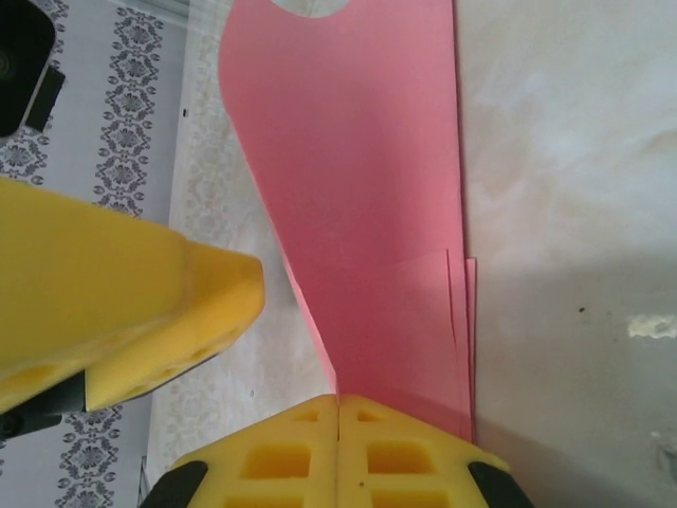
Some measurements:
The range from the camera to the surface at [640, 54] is 6.4 cm.
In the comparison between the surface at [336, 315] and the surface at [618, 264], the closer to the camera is the surface at [618, 264].
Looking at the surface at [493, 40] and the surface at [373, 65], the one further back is the surface at [373, 65].
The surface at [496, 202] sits 8.5 cm from the camera.
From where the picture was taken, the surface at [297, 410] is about 8.1 cm away.
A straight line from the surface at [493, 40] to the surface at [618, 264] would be 5.6 cm long.
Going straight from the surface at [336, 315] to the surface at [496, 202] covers 5.0 cm.
